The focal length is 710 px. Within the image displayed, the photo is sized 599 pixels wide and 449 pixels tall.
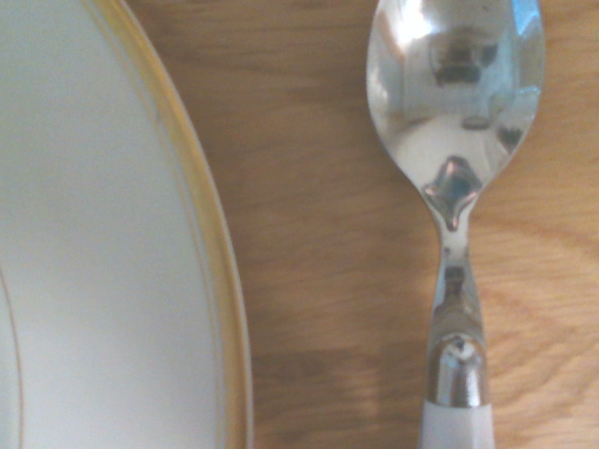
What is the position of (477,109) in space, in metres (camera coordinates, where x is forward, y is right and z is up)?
(0.134, 0.034, 0.022)

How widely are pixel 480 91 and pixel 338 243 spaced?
44 millimetres

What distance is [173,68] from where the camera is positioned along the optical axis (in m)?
0.15

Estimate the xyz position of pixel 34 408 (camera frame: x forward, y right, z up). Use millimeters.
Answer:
(139, -51, -35)

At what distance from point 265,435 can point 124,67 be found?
8.2 centimetres

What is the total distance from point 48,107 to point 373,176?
0.07m

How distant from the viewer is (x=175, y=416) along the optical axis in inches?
5.32

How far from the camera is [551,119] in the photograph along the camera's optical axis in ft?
0.50

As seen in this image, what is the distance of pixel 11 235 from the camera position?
5.39 inches

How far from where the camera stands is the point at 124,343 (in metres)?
0.14

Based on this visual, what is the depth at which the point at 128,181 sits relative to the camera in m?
0.13

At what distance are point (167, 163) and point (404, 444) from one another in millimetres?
78

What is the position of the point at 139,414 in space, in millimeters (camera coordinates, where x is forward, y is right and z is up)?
(136, -30, -36)

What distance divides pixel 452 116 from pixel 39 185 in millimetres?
79

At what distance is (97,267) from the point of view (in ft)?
0.45

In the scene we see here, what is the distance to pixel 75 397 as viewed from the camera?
0.452 ft

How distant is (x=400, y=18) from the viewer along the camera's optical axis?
0.14 meters

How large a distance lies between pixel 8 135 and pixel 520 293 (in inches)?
4.28
